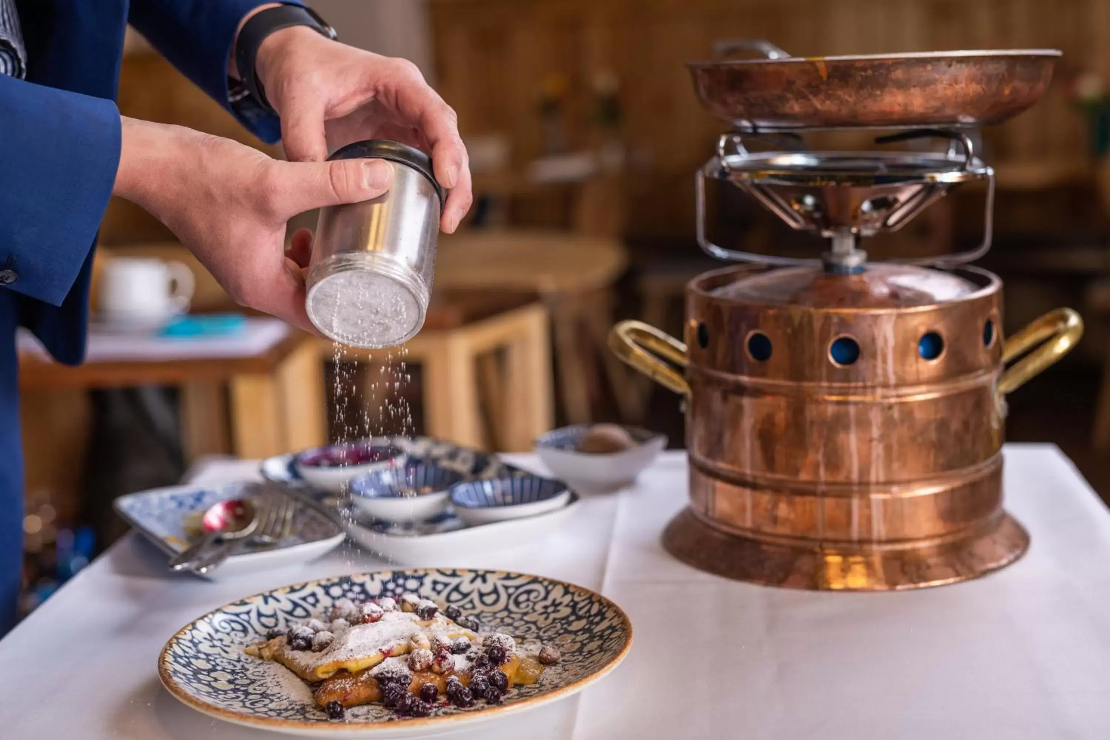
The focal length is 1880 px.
Now find how far pixel (869, 585) is from the copper pan near (869, 88).

0.35 metres

Looking at this photo, is the copper chafing dish stand or the caramelized pancake piece near (372, 690) farther from where the picture was taken?

the copper chafing dish stand

What's the straight distance from the caramelized pancake piece near (372, 690) over to the dessert with berries near (402, 658)?

0.03 metres

How far back from pixel (365, 177) is pixel (869, 585) along the optical axis?

0.19 metres

